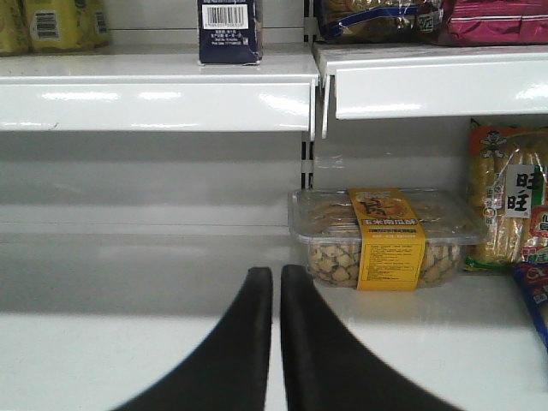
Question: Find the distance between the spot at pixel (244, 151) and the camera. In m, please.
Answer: 0.638 m

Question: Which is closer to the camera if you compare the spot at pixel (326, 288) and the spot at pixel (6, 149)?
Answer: the spot at pixel (326, 288)

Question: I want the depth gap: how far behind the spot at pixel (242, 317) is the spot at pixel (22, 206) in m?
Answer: 0.608 m

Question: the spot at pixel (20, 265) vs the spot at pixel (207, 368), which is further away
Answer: the spot at pixel (20, 265)

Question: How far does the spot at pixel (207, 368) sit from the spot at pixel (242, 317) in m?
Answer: 0.019 m

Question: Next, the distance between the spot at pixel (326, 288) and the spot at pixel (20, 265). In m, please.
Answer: 0.446 m

